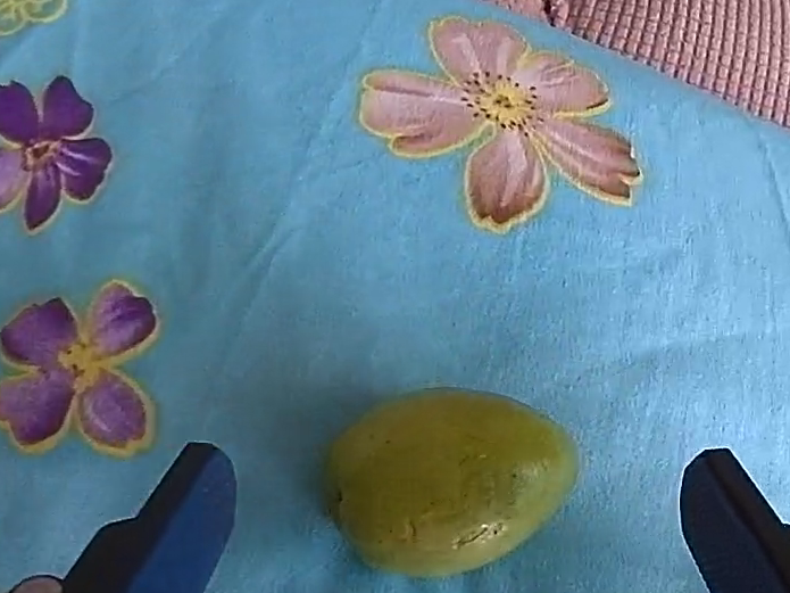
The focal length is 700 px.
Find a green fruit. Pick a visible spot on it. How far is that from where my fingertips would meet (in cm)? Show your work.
Where the fingertips would meet: pixel (450, 445), depth: about 13.1 cm
Green fruit: pixel (437, 480), depth: about 12.4 cm
Forward = object depth - fingertip depth = 12.4 - 13.1 = -0.7 cm
Right of the fingertips: about -0.3 cm
Down from the fingertips: about 0.5 cm
Straight-line distance = sqrt(forward^2 + right^2 + down^2) = sqrt((-0.7)^2 + (-0.3)^2 + 0.5^2) = 0.9 cm
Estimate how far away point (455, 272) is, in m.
0.177
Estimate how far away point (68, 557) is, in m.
0.117
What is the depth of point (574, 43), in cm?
24.4
